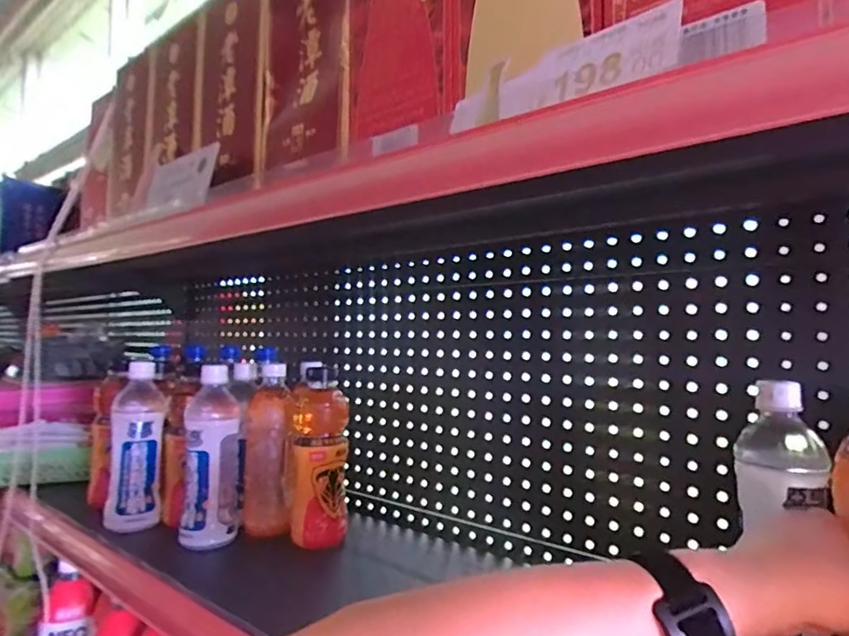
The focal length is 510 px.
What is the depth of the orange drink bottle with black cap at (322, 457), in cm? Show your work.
Edges: (322, 364), (318, 549)
Real size ≈ 22.9 cm
Size in the image = √((322 - 318)² + (549 - 364)²) = 185 px
Distance from the camera = focal length × real size / size in the image = 510 × 22.9 / 185 = 63.1 cm
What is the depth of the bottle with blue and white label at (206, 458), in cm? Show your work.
Edges: (218, 364), (208, 549)
Real size ≈ 23.1 cm
Size in the image = √((218 - 208)² + (549 - 364)²) = 185 px
Distance from the camera = focal length × real size / size in the image = 510 × 23.1 / 185 = 63.7 cm
